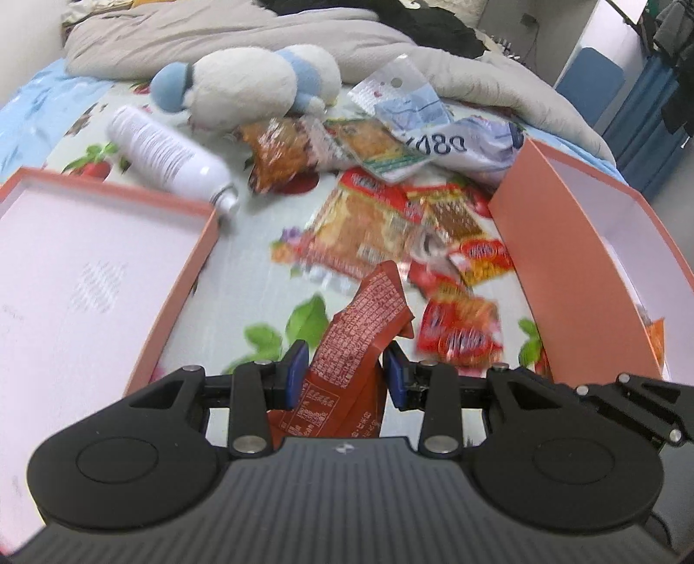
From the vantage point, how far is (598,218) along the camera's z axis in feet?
1.41

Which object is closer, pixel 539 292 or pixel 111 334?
pixel 111 334

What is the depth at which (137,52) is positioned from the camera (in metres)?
0.41

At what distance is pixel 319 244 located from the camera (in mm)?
303

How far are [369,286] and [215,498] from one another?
0.417ft

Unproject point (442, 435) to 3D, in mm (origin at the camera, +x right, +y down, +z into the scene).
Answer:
(22, 36, 64)

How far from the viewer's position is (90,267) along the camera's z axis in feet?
0.74

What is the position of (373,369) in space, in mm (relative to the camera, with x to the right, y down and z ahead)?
(12, 41, 135)

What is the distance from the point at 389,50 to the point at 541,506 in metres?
0.68

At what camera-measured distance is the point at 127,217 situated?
0.27 metres

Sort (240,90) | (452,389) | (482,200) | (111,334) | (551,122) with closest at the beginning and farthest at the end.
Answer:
(452,389) < (111,334) < (240,90) < (482,200) < (551,122)

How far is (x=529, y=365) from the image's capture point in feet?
0.89

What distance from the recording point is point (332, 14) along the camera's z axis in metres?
0.55

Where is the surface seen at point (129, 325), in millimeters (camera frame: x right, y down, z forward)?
(-169, 41, 210)

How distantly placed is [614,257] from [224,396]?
630mm

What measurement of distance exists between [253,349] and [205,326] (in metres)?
0.04

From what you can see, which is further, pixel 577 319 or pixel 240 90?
pixel 240 90

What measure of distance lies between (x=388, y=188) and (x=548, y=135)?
2.062 feet

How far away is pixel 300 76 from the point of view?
36.7 cm

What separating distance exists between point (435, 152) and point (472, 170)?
55mm

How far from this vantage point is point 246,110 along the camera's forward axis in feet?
1.01

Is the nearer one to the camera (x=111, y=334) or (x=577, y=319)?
(x=111, y=334)

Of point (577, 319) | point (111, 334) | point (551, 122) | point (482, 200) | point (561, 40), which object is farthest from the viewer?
point (561, 40)
